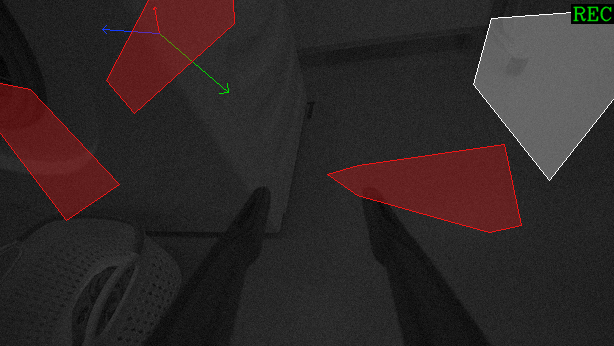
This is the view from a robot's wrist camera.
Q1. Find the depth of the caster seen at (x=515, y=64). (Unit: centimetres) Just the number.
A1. 61.9

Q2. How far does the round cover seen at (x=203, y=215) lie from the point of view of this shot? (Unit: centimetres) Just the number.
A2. 40.7

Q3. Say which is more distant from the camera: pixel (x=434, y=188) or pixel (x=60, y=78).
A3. pixel (x=434, y=188)

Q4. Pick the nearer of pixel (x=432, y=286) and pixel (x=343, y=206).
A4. pixel (x=432, y=286)

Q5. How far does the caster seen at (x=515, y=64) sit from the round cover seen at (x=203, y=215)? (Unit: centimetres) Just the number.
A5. 88.1

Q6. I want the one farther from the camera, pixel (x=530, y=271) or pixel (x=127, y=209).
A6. pixel (x=127, y=209)

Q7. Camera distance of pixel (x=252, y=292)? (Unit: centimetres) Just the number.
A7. 41.2

